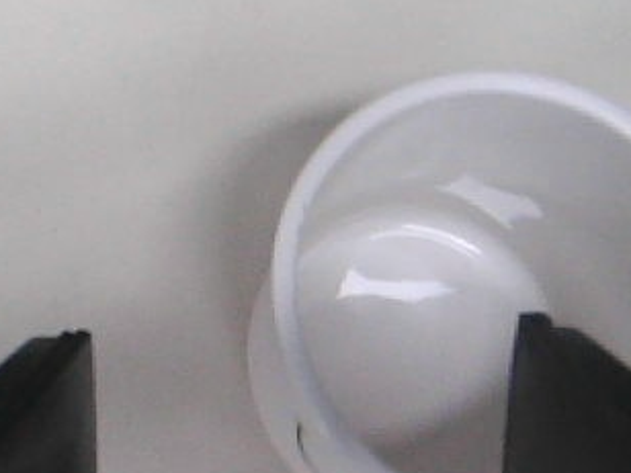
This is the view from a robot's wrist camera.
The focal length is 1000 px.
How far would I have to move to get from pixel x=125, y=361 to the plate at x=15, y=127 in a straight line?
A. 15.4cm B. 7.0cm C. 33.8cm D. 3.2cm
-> B.
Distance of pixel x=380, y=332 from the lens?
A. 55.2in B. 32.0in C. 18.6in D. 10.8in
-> D.
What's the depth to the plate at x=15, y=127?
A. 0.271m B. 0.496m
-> A.
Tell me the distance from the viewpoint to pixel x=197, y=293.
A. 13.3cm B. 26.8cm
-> B.
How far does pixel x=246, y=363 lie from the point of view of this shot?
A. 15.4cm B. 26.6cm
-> B.
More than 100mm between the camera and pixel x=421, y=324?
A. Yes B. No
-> A.
